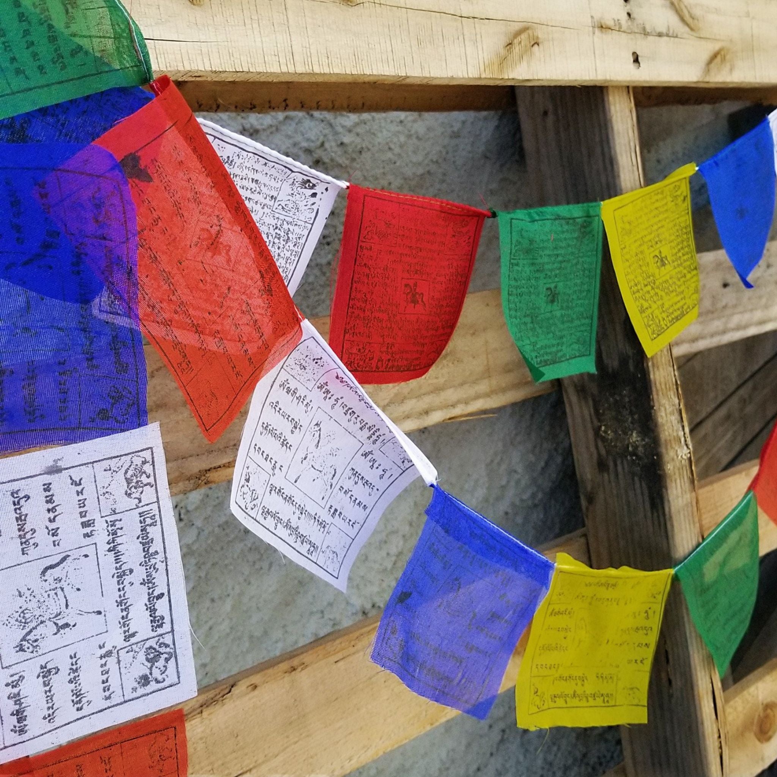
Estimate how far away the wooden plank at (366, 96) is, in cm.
88.0
